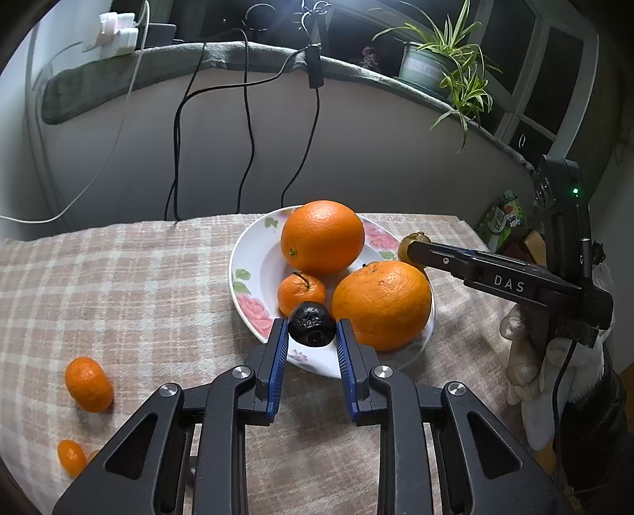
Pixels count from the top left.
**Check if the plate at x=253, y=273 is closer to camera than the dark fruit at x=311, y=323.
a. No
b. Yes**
a.

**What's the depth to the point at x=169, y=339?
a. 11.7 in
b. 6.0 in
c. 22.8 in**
b.

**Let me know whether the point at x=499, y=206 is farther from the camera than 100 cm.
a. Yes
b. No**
b.

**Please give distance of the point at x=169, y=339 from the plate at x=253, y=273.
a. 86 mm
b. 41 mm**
a.

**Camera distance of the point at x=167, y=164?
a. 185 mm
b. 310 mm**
b.

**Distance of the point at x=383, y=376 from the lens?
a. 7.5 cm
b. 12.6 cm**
a.

